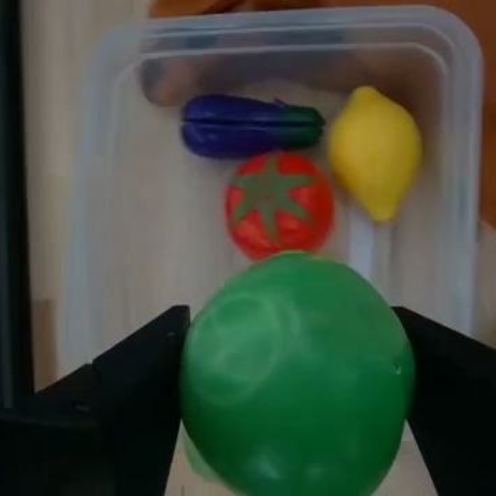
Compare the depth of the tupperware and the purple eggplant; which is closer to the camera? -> tupperware
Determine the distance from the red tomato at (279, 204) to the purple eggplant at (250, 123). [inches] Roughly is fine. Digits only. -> 2
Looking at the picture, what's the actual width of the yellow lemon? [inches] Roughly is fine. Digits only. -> 2
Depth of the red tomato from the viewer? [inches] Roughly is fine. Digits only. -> 8
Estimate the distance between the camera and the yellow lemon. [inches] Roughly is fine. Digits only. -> 8
